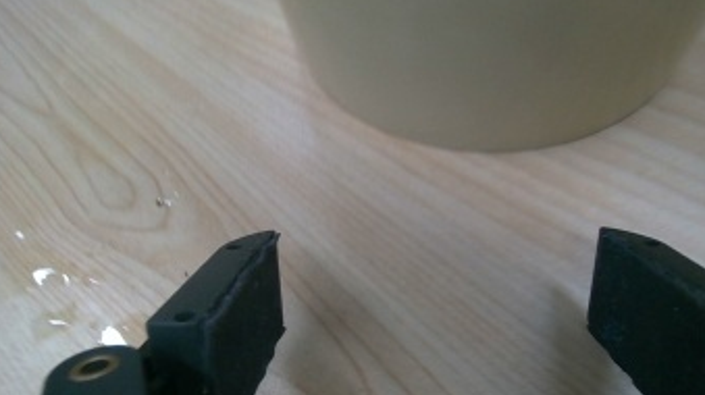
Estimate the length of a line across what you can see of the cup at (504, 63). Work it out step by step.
True size: about 10.4 cm
Endpoints: (308, 63), (676, 63)
Apparent size = 676 - 308 = 368 px
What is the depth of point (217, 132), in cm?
14.3
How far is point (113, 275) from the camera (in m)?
0.12
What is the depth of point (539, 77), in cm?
10.6
